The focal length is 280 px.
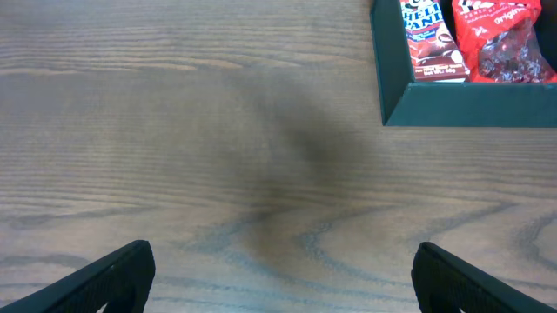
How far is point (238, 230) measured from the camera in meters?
0.284

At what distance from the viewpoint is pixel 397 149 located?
1.013ft

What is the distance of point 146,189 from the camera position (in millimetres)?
306

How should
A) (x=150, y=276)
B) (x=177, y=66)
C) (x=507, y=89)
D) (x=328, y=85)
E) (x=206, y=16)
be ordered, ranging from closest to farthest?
(x=150, y=276) → (x=507, y=89) → (x=328, y=85) → (x=177, y=66) → (x=206, y=16)

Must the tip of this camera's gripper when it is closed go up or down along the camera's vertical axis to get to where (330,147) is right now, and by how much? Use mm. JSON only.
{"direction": "up", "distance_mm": 44}

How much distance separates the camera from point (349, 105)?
333 mm

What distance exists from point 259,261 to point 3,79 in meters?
0.419

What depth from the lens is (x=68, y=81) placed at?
14.50 inches

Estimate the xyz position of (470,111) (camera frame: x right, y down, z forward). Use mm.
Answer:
(191, -46, 283)

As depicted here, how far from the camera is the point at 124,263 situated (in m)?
0.081

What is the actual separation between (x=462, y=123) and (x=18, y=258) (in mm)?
485

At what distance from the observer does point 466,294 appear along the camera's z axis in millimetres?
68

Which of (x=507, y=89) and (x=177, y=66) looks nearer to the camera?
(x=507, y=89)

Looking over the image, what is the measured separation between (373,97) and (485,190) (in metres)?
0.152

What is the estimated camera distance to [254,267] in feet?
0.887

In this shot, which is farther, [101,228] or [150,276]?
[101,228]

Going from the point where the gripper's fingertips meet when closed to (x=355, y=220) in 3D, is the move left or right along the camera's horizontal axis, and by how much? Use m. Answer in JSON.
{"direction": "right", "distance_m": 0.076}

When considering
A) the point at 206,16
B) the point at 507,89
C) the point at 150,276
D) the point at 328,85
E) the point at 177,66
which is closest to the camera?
the point at 150,276

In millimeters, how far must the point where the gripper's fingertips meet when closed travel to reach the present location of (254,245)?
192

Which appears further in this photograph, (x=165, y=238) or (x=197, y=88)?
(x=197, y=88)

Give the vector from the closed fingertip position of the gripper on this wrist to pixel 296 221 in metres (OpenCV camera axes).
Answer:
(0.016, 0.031, 0.190)

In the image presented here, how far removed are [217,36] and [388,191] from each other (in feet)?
0.972

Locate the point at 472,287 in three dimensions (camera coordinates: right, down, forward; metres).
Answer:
(0.045, 0.031, 0.066)

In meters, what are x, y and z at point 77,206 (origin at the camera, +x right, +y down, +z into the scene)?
(-0.220, 0.053, 0.302)

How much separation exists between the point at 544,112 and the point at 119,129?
46.1cm

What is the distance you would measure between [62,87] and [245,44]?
246 mm

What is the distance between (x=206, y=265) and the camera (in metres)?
0.273
